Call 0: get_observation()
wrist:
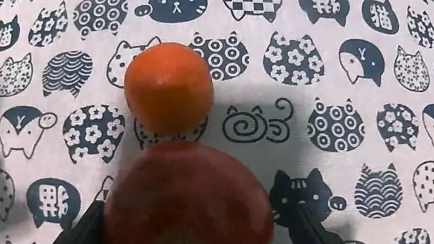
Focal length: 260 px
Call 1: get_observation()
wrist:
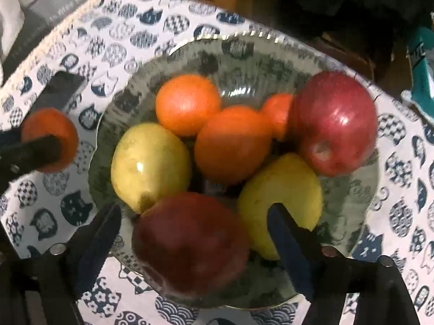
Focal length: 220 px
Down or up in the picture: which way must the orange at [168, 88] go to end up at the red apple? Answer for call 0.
down
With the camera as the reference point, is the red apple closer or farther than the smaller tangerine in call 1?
closer
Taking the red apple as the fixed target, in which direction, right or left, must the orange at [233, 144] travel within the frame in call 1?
right
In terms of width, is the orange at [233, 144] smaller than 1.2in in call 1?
Nope.
